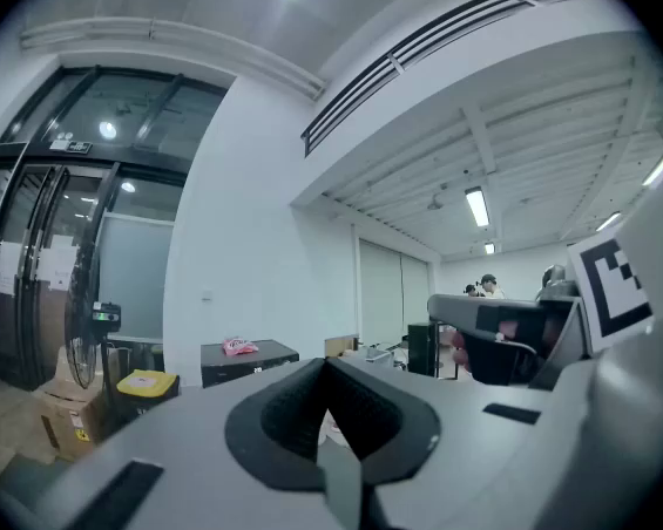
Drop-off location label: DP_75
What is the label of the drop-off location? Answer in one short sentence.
The drop-off location label is DP_75.
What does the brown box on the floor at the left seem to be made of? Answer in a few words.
Brown cardboard
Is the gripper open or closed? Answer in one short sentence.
The gripper's fingers are closed, with their tips together.
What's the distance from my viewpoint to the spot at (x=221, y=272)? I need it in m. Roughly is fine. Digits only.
1.5
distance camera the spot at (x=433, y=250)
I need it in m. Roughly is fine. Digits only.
4.6
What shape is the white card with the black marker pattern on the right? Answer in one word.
Square
